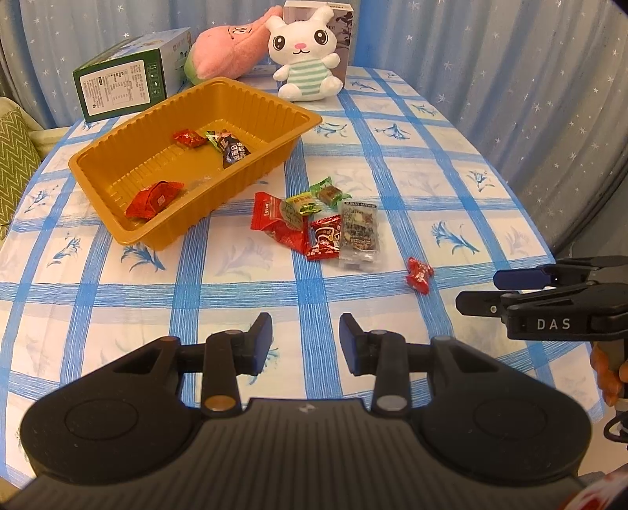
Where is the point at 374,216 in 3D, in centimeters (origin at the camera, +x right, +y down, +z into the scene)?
(7.2, -3.4, 30.6)

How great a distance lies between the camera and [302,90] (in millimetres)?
469

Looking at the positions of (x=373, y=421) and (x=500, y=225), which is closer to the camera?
(x=373, y=421)

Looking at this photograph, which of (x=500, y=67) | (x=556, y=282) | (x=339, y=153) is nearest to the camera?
(x=556, y=282)

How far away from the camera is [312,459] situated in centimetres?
4.4

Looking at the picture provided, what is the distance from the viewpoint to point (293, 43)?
417 millimetres

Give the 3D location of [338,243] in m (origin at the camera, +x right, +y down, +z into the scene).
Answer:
(0.030, -0.005, 0.282)

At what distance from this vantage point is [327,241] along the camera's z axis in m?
0.28

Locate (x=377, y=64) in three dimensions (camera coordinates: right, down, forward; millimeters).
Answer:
(202, -524, 697)

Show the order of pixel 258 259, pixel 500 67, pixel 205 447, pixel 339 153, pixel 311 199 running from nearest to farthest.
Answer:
pixel 205 447, pixel 258 259, pixel 311 199, pixel 339 153, pixel 500 67

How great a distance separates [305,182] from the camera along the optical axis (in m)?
0.36

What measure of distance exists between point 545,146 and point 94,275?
1286mm

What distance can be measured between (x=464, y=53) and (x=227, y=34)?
617 millimetres

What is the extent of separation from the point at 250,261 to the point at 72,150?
0.44 m

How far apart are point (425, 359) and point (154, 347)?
8.8 centimetres

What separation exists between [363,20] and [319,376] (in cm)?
82.0

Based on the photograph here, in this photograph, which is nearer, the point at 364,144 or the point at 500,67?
the point at 364,144

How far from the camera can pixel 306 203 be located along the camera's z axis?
32.0 cm

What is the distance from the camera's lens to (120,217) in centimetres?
29.3

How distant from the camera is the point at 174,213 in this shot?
234 millimetres

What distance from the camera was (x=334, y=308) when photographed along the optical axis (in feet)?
0.86

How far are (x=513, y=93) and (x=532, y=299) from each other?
896 millimetres

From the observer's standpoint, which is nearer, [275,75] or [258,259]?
[258,259]
